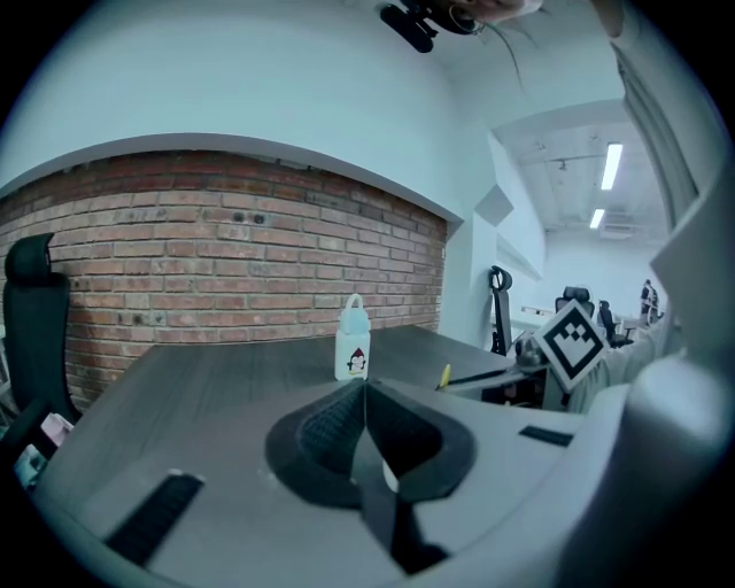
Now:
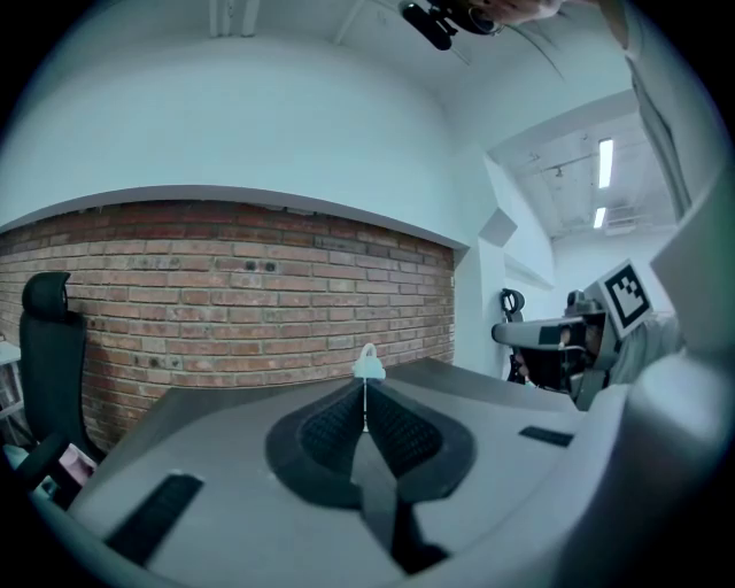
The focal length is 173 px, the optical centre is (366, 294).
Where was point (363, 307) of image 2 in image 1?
[352, 267]
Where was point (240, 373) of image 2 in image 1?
[224, 328]
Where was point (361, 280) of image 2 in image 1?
[351, 240]
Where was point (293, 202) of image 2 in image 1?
[286, 153]
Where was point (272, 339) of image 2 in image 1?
[258, 293]
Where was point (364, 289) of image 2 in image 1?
[354, 250]
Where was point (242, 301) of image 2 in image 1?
[229, 253]
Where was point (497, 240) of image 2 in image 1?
[492, 218]
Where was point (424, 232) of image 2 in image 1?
[419, 198]
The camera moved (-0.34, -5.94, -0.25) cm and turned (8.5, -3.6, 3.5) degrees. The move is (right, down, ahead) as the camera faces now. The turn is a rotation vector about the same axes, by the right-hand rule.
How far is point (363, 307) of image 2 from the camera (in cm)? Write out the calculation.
In image 1: (352, 267)
Lens distortion: small
With the camera's turn undone = (352, 267) rotated by (-8.5, 3.6, -3.5) degrees = (362, 293)
Disparity in y = 293 - 307 = -14 px
Pixels from centre = 293 - 294 = -1 px
Depth = (focal length · move down - pixels from centre · move ahead) / disparity = (173 · (-5.94) - (-1) · (-0.25)) / (-14) = (-1027.62 - 0.25) / (-14) = -1027.87 / (-14) = 73.4 cm
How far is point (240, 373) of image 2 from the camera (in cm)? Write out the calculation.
In image 1: (224, 328)
Lens distortion: too large to triangulate
Estimated depth ≈ 50.4 cm
